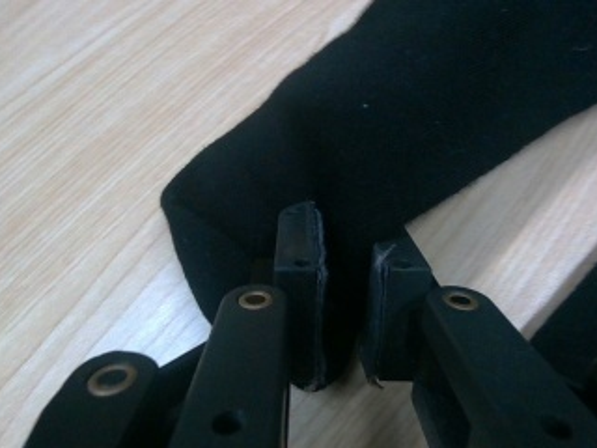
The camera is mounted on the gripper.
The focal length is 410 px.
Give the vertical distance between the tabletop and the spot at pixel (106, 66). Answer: 0.0 centimetres.
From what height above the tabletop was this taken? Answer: 11.0 centimetres.
